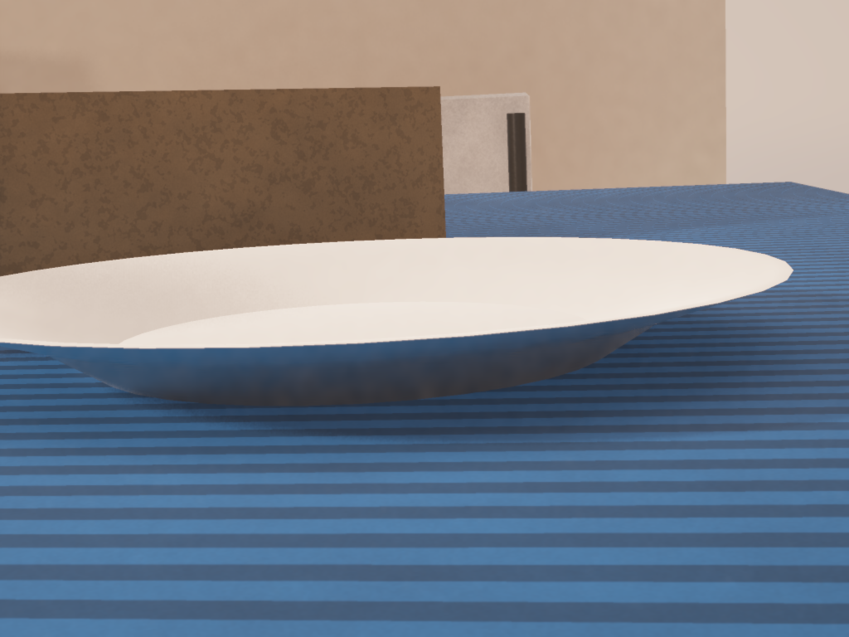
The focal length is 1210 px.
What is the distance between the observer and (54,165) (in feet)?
1.57

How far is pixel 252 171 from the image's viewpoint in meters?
0.52

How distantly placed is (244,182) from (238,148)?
0.58 inches

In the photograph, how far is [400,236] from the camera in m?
0.56

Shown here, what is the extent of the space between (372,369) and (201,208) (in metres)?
0.31

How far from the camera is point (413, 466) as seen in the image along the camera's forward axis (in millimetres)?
188

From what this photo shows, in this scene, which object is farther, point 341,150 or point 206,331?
point 341,150

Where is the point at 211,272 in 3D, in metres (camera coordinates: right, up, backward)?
(-0.064, 0.014, -0.363)

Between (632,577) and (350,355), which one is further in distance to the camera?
(350,355)

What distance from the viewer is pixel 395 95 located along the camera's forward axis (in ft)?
1.81

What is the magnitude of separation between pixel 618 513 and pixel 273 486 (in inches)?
2.05

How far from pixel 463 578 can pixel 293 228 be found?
40.5cm

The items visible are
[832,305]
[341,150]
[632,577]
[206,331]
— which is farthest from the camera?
[341,150]

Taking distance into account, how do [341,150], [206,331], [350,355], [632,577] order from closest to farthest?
[632,577] < [350,355] < [206,331] < [341,150]

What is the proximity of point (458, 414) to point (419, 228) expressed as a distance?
349 mm

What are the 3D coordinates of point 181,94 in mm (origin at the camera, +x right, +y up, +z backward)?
(-101, 93, -501)

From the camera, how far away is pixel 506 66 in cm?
496.8

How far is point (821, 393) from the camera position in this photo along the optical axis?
227 mm

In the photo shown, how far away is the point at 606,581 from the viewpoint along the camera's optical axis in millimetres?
136

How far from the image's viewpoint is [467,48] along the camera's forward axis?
484.5 cm

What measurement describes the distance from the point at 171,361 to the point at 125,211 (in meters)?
0.30

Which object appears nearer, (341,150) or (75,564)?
(75,564)

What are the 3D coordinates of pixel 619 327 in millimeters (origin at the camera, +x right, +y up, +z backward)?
(35, -2, -218)
